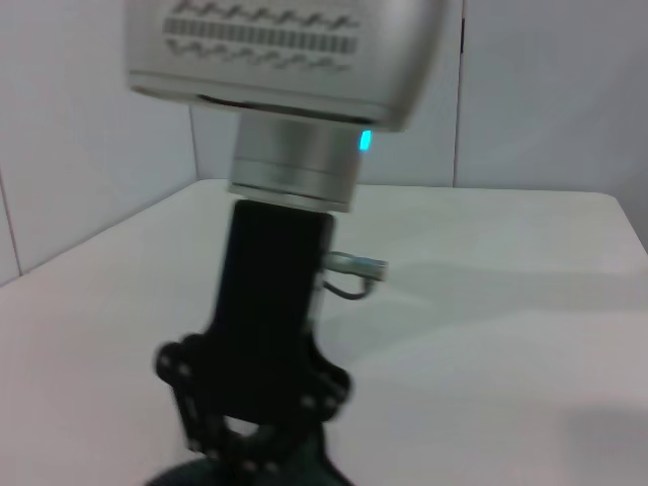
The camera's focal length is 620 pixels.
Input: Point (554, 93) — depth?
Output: 0.810 m or so.
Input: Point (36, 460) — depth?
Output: 0.357 m or so.
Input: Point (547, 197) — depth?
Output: 0.824 m or so.
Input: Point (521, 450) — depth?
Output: 0.357 m or so.
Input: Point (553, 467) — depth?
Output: 0.342 m or so.
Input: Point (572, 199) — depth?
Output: 0.817 m or so.
